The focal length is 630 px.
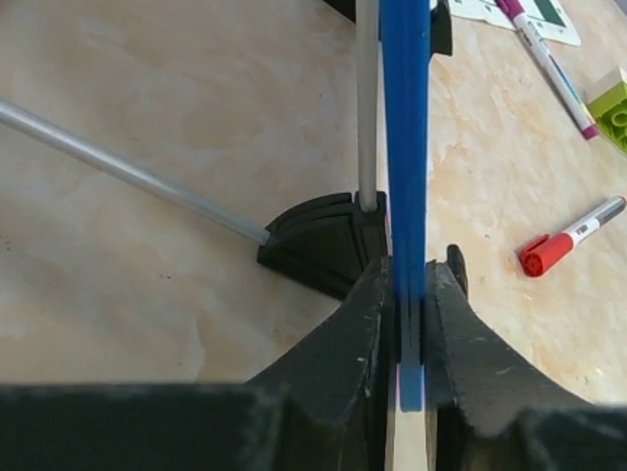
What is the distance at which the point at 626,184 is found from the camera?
412mm

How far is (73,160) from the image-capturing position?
0.177 meters

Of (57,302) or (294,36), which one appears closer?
(57,302)

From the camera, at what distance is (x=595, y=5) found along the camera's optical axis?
582 millimetres

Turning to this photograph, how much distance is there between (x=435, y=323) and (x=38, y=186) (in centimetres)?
11.4

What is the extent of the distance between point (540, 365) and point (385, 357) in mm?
184

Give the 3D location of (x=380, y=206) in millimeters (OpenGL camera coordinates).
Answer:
(21, 9, -191)

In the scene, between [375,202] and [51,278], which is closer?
[51,278]

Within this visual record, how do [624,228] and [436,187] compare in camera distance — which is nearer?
[436,187]

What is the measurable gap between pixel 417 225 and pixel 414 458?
120mm

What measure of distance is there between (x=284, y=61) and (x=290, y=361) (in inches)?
7.17

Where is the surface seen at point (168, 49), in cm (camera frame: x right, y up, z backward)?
(-4.8, 6.2, -21.6)

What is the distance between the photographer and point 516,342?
25.4 centimetres

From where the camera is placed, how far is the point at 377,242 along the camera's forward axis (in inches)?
7.41

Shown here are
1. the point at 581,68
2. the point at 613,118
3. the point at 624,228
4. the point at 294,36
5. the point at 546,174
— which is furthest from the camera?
the point at 581,68

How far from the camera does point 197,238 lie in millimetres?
188

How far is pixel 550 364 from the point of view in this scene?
0.261 m

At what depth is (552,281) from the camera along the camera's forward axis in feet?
0.963

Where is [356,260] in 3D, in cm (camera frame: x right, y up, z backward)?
(1.4, -0.7, -19.2)

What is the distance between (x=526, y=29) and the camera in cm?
41.5

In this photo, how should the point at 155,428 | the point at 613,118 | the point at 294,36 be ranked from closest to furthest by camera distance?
the point at 155,428 → the point at 294,36 → the point at 613,118

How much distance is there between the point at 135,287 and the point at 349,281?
64 mm

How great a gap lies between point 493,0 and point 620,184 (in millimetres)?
157
